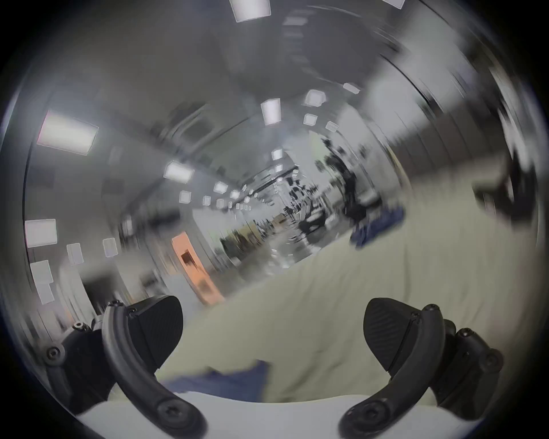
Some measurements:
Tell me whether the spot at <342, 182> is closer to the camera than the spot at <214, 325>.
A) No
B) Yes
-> A) No
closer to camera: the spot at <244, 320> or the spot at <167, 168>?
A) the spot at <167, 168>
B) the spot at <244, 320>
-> B) the spot at <244, 320>
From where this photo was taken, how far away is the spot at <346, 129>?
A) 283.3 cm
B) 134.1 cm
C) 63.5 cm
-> A) 283.3 cm
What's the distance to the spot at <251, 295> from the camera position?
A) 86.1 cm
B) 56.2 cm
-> A) 86.1 cm
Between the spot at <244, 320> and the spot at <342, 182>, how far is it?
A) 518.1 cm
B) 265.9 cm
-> B) 265.9 cm
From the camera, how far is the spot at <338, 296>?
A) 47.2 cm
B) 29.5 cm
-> A) 47.2 cm
